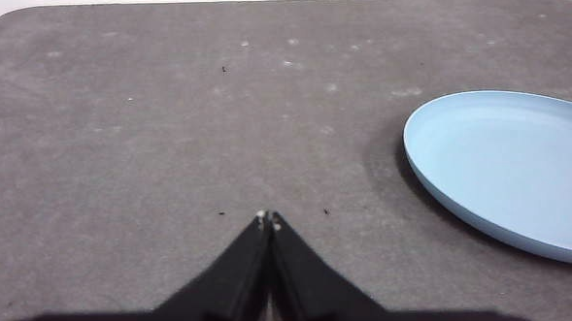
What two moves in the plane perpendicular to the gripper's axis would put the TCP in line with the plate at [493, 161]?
You'd move 7.0 inches to the right and 2.7 inches down.
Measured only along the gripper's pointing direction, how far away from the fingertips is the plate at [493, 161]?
Still 8.6 inches.
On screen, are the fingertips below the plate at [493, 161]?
Yes.
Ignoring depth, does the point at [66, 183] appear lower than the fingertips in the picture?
No.
